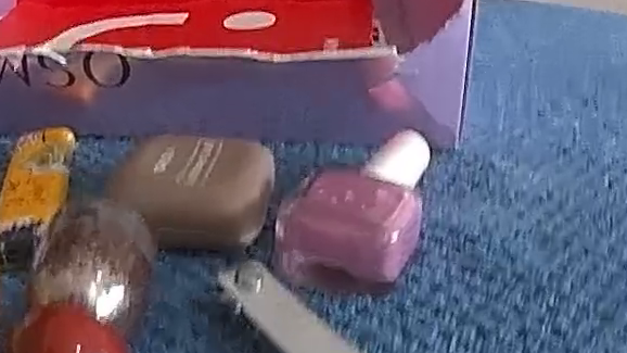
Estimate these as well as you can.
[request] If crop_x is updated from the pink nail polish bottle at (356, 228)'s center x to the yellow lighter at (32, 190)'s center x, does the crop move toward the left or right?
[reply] Left
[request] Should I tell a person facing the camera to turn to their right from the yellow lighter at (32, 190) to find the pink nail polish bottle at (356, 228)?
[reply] No
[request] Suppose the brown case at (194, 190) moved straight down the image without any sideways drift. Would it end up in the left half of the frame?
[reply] Yes
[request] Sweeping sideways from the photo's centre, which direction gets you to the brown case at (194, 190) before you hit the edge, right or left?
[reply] Left
